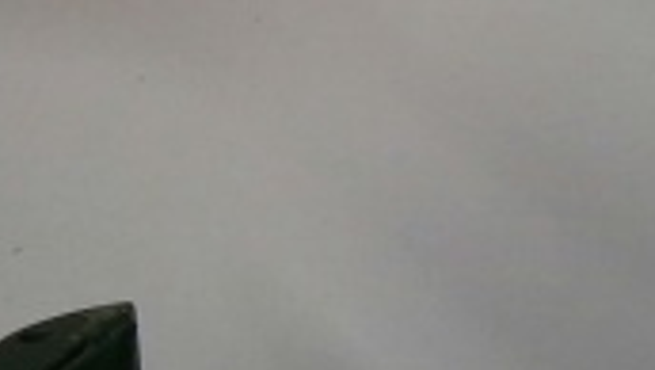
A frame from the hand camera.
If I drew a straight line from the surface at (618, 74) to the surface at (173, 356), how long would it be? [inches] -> 4.1in
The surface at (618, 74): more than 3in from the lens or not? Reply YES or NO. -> YES
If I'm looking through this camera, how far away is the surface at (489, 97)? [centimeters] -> 17.2cm
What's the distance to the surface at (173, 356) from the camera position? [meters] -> 0.156m
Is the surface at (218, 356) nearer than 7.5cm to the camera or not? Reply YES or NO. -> NO
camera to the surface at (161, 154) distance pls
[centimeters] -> 18.7cm
